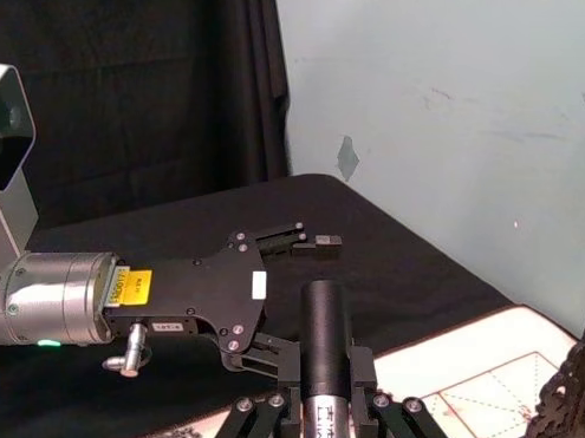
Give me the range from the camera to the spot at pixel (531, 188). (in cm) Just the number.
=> 41.7
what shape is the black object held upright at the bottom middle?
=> a cylinder
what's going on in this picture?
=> a robot arm with a black gripper reaches in from the left over a black cloth-covered surface, while the camera's own gripper holds a dark cylindrical object near a white board with red lines.
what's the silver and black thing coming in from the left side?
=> a robot arm with a gripper
